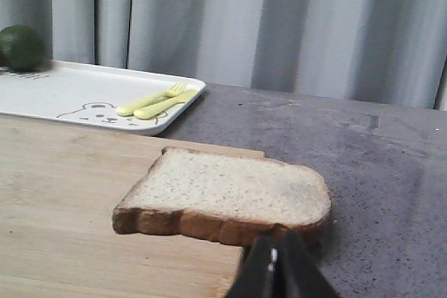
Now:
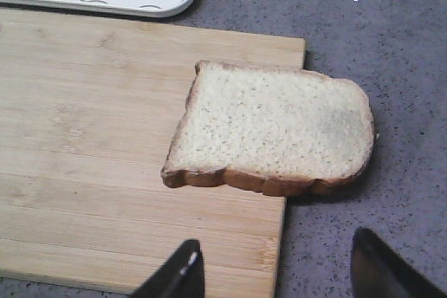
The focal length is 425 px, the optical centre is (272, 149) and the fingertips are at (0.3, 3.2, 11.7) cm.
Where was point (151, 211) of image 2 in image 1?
[93, 250]
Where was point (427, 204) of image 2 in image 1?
[390, 272]
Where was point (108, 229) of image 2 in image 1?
[39, 261]
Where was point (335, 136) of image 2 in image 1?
[294, 198]
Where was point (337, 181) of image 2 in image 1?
[297, 227]
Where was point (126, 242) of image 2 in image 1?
[56, 273]
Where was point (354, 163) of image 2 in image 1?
[314, 216]
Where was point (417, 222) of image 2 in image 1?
[382, 285]
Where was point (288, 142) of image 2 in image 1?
[248, 198]
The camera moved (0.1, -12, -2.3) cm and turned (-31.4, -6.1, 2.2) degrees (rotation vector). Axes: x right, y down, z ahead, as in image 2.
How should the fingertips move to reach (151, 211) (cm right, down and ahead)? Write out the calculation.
Match in image 1: (93, 250)
Lens distortion: small
Without the rotation = (93, 250) rotated by (31.4, 6.1, -2.2) degrees = (142, 17)
Parallax in y = 17 - 211 = -194 px
Pixels from centre = 17 - 149 = -132 px
Depth = (focal length · move down - pixels from centre · move ahead) / parallax = (425 · (-12) - (-132) · (-2.3)) / (-194) = (-5100 - 303.6) / (-194) = -5403.6 / (-194) = 27.9 cm
Right of the camera = (x - centre x) · depth / focal length = (151 - 272) · 27.9 / 425 = -7.9 cm
Down from the camera = (y - centre y) · depth / focal length = (211 - 149) · 27.9 / 425 = 4.1 cm
Offset = (right, down, depth) - fingertips = (-7.9, 4.1, 27.9) - (0.3, 3.2, 11.7) = (-8.2, 0.9, 16.2) cm
Between the fingers? no
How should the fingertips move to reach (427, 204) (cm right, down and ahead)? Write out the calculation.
Match in image 1: (390, 272)
Lens distortion: small
Without the rotation = (390, 272) rotated by (31.4, 6.1, -2.2) degrees = (441, 27)
Parallax in y = 27 - 204 = -177 px
Pixels from centre = 27 - 149 = -122 px
Depth = (focal length · move down - pixels from centre · move ahead) / parallax = (425 · (-12) - (-122) · (-2.3)) / (-177) = (-5100 - 280.6) / (-177) = -5380.6 / (-177) = 30.4 cm
Right of the camera = (x - centre x) · depth / focal length = (427 - 272) · 30.4 / 425 = 11.1 cm
Down from the camera = (y - centre y) · depth / focal length = (204 - 149) · 30.4 / 425 = 3.9 cm
Offset = (right, down, depth) - fingertips = (11.1, 3.9, 30.4) - (0.3, 3.2, 11.7) = (10.8, 0.7, 18.7) cm
Between the fingers? no
